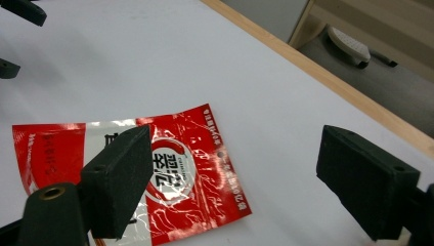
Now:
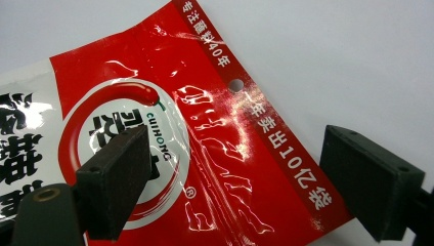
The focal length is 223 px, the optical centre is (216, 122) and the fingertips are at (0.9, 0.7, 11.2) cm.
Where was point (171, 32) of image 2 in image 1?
[196, 121]
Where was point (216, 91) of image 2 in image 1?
[211, 155]
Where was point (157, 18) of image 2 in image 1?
[190, 112]
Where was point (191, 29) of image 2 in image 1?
[205, 123]
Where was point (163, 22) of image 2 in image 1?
[193, 115]
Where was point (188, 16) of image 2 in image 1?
[205, 116]
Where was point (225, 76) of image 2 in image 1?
[216, 149]
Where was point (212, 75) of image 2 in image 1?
[210, 147]
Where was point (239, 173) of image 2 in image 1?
[214, 192]
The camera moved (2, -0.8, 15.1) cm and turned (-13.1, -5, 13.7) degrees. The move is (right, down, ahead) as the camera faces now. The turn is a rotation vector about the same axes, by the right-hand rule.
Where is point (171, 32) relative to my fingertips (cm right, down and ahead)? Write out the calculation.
Match in image 1: (196, 121)
Lens distortion: small
Without the rotation = (196, 121) rotated by (13.1, 5, -13.7) degrees = (209, 72)
Disparity in y = 72 - 32 = 40 px
Pixels from centre = 72 - 122 = -50 px
Depth = (focal length * move down - pixels from centre * move ahead) / disparity = (223 * (-0.8) - (-50) * 15.1) / 40 = (-178.4 - (-755)) / 40 = 576.6 / 40 = 14.4 cm
Right of the camera = (x - centre x) * depth / focal length = (171 - 216) * 14.4 / 223 = -2.9 cm
Down from the camera = (y - centre y) * depth / focal length = (32 - 122) * 14.4 / 223 = -5.8 cm
Offset = (right, down, depth) - fingertips = (-2.9, -5.8, 14.4) - (0.9, 0.7, 11.2) = (-3.8, -6.5, 3.2) cm
Between the fingers? no
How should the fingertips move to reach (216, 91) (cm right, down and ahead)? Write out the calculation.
Match in image 1: (211, 155)
Lens distortion: small
Without the rotation = (211, 155) rotated by (13.1, 5, -13.7) degrees = (232, 102)
Disparity in x = 232 - 216 = 16 px
Pixels from centre = 232 - 216 = 16 px
Depth = (focal length * move right - pixels from centre * move ahead) / disparity = (223 * 2 - 16 * 15.1) / 16 = (446 - 241.6) / 16 = 204.4 / 16 = 12.8 cm
Right of the camera = (x - centre x) * depth / focal length = (216 - 216) * 12.8 / 223 = 0.0 cm
Down from the camera = (y - centre y) * depth / focal length = (91 - 122) * 12.8 / 223 = -1.8 cm
Offset = (right, down, depth) - fingertips = (0.0, -1.8, 12.8) - (0.9, 0.7, 11.2) = (-0.9, -2.5, 1.6) cm
Between the fingers? no
